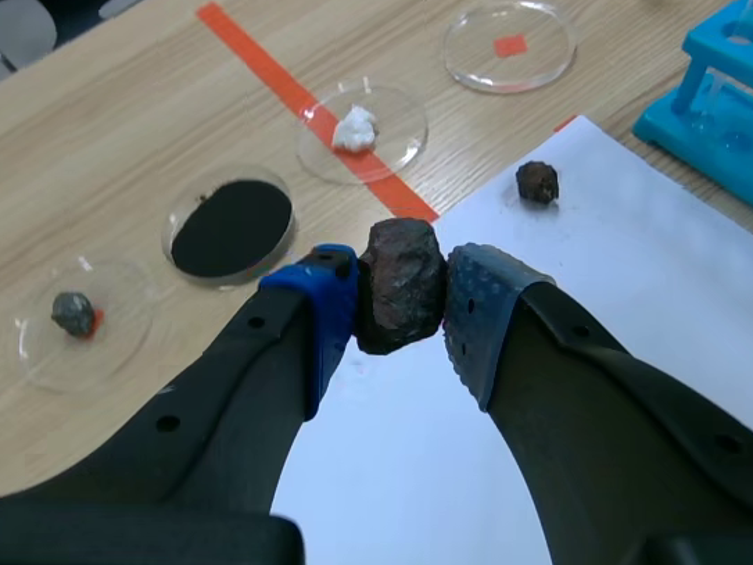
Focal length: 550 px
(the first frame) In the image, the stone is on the left.
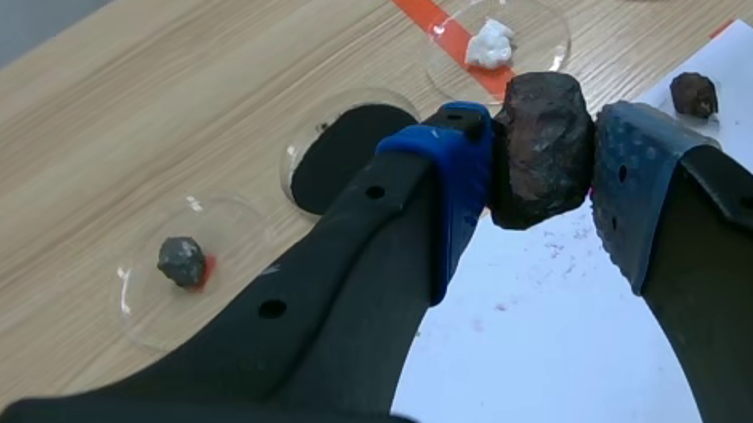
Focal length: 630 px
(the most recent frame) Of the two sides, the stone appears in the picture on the right.
